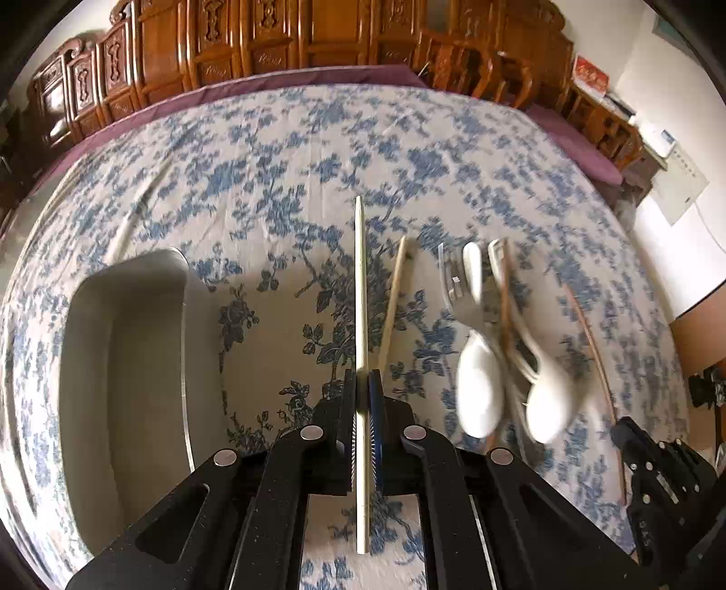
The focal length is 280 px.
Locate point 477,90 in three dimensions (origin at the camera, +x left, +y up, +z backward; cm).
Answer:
(-28.8, 54.7, -49.4)

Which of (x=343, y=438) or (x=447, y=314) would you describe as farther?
(x=447, y=314)

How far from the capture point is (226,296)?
7.65 inches

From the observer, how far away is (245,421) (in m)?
0.157

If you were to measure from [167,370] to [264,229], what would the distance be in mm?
140

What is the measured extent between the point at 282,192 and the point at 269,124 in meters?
0.167

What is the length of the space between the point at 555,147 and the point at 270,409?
2.088 ft

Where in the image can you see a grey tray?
(122,363)

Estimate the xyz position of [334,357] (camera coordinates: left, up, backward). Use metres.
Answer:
(0.018, -0.032, -0.182)

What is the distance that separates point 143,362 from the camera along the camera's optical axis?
0.524 feet

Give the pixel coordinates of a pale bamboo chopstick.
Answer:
(359, 282)

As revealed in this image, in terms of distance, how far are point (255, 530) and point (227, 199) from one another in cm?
27.7

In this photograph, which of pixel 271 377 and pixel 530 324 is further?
pixel 530 324

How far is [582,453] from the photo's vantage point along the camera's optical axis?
0.156m

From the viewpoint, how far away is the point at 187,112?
0.349 meters

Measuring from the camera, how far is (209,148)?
284mm

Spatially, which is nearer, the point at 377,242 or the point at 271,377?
the point at 271,377

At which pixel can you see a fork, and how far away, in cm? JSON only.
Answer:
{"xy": [453, 286], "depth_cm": 21.2}

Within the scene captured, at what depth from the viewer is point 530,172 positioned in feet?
1.042

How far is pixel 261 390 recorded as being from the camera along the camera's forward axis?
16.7 cm
